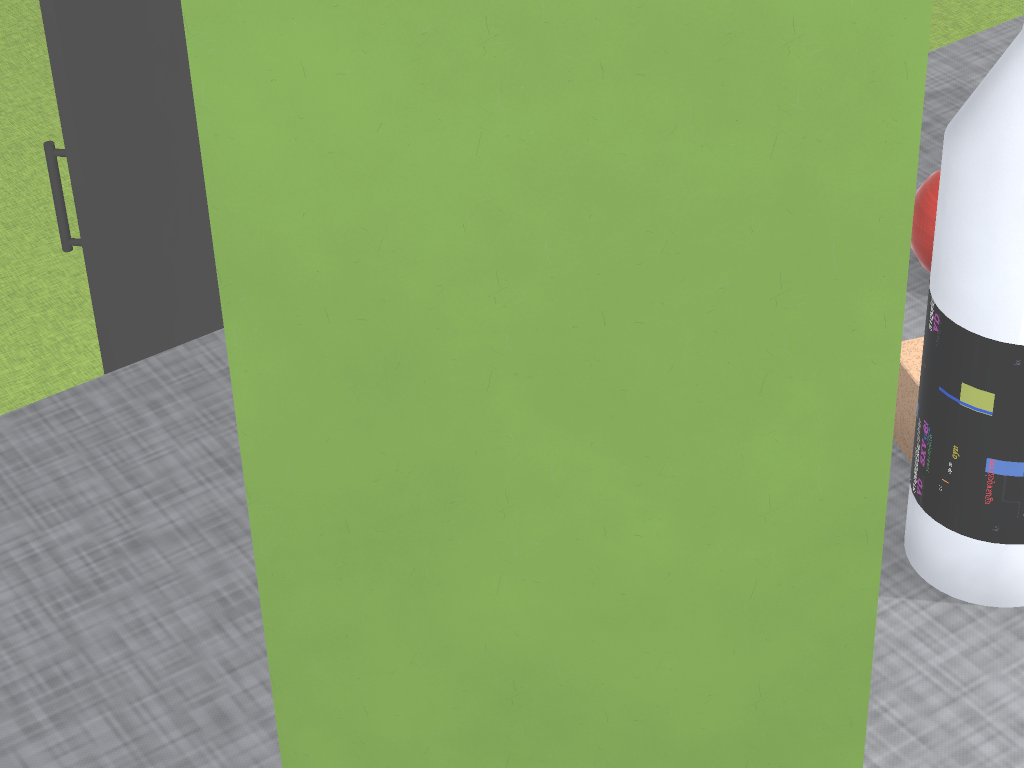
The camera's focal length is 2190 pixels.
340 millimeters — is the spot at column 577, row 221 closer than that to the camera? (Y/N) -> N.
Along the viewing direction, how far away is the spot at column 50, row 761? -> Approx. 997 millimeters.
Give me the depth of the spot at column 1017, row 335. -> Approx. 967 millimeters.
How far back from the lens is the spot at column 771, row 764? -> Approx. 789 millimeters.
